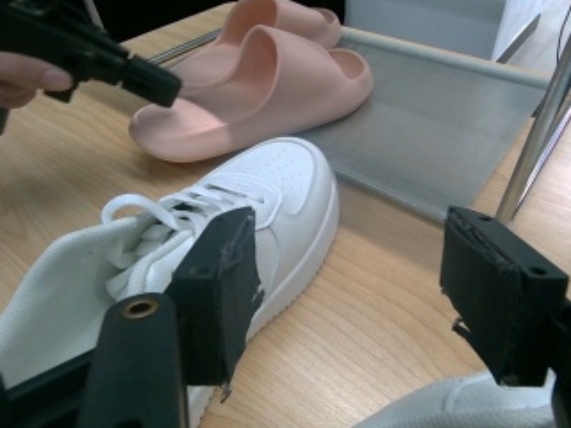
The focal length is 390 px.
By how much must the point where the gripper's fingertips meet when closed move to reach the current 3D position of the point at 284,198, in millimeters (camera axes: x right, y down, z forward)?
(-18, -16, 125)

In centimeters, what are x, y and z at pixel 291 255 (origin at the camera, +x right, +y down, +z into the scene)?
(0.4, 2.5, 23.0)

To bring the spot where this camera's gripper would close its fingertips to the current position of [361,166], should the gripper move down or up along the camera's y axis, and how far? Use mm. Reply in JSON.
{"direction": "up", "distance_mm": 49}

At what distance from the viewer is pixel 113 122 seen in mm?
441

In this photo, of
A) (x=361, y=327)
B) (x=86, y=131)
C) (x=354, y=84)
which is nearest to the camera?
(x=361, y=327)

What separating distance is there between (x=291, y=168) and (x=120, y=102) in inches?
12.08

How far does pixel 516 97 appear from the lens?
396 mm

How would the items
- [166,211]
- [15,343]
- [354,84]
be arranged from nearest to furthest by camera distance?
1. [15,343]
2. [166,211]
3. [354,84]

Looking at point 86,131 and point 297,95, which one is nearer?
point 297,95

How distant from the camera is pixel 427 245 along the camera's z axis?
275 millimetres

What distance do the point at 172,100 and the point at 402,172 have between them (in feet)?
0.656

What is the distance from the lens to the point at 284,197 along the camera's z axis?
0.777 feet

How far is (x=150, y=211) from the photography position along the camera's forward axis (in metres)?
0.201

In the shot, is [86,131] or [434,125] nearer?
[434,125]

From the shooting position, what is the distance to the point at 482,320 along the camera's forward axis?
0.264 feet

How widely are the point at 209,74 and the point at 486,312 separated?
411mm

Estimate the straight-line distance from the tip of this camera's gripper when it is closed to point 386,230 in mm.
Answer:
188

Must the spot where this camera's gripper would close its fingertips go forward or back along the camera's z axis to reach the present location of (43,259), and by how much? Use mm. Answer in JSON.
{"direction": "forward", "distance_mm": 55}

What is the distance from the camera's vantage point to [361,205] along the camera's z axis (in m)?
0.310

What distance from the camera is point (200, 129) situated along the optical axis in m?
0.347

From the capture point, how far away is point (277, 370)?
22.5 cm

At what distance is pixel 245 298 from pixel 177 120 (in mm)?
293

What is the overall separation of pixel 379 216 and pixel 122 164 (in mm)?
248

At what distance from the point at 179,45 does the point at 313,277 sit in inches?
17.87

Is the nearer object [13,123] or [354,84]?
[354,84]

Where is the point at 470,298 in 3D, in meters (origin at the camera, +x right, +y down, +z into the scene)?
(0.042, 0.019, 0.085)

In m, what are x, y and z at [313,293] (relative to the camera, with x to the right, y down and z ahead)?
(0.019, 0.053, 0.259)
